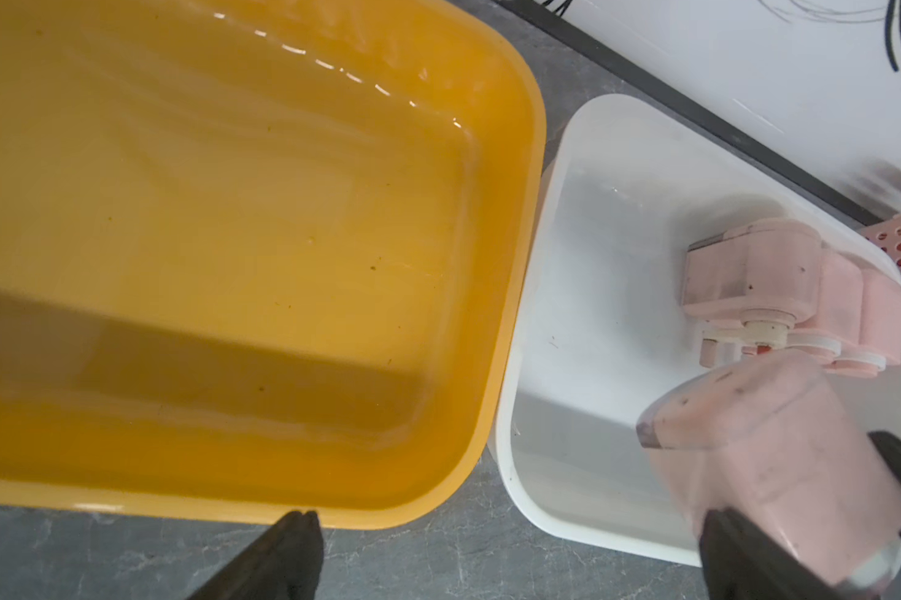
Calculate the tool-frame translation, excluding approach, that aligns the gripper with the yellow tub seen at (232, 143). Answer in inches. left 6.2 in; up 2.1 in
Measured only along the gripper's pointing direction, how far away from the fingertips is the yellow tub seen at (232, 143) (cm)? 18.4 cm
